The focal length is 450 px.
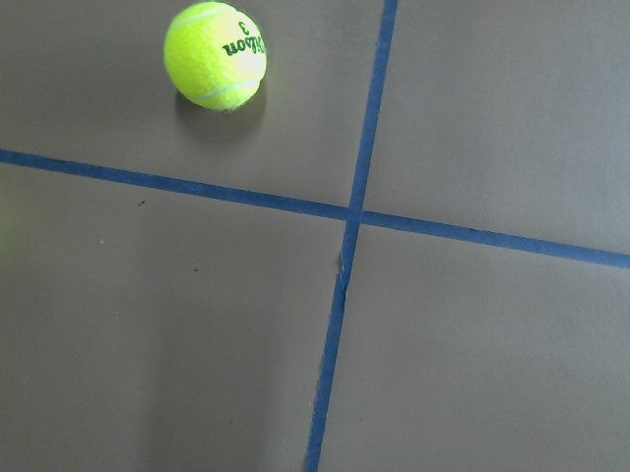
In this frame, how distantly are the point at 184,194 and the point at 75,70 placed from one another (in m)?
0.129

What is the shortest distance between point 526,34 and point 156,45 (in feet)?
0.926

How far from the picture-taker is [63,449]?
0.339 metres

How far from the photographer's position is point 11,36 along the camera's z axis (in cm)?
35.2

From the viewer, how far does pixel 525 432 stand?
0.334m

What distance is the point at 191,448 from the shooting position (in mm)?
338

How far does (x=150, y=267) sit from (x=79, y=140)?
0.113m

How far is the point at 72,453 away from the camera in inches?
13.35

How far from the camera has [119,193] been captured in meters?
0.345

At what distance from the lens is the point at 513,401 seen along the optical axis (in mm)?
335

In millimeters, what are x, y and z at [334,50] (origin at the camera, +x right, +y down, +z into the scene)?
(14, -140, 346)

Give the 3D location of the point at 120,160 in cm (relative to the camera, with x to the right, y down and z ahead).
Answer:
(-14.9, -5.6, 34.6)

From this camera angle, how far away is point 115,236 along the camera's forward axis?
1.130ft

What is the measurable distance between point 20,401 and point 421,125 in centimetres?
36.7

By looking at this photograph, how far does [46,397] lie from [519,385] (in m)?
0.352

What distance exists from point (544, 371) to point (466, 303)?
0.076 meters

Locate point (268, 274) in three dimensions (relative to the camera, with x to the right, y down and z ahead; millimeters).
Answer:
(-36, 30, 341)

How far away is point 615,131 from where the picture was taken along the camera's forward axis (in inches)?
13.40
